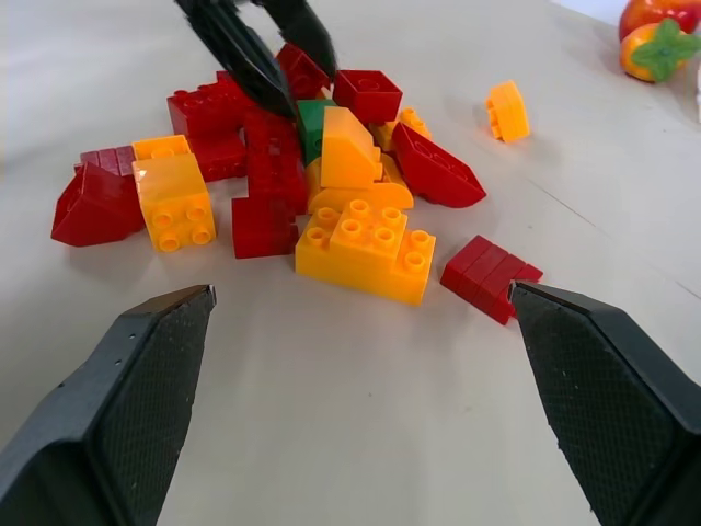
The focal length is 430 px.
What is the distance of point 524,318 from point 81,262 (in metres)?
0.196

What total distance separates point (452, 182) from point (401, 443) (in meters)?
0.147

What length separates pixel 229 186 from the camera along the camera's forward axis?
0.816 ft

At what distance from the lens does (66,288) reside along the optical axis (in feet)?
0.630

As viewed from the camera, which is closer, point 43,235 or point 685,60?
point 43,235

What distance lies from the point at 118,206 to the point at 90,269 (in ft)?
0.105

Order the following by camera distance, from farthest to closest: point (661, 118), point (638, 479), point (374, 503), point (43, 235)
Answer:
point (661, 118), point (43, 235), point (374, 503), point (638, 479)

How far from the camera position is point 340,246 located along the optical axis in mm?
193

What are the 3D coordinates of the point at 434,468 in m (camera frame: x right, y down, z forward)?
(0.032, 0.075, 0.156)

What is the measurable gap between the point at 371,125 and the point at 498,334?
14.0cm

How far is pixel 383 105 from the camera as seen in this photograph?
24.9cm

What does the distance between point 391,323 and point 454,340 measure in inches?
1.16

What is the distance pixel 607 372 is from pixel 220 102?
0.243 metres

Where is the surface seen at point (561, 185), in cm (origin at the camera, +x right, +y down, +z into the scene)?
(15.0, -5.3, 29.8)

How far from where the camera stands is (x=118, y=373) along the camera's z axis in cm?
6.1

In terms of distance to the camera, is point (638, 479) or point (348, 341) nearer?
point (638, 479)

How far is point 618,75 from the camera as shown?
45.2 centimetres

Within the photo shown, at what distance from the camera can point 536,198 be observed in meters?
0.286

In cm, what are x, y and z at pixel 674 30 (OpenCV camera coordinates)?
(32.2, -22.8, 42.1)

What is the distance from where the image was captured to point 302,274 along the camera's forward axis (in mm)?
213

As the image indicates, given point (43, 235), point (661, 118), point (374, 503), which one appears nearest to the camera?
point (374, 503)

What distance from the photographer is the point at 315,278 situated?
0.699 ft
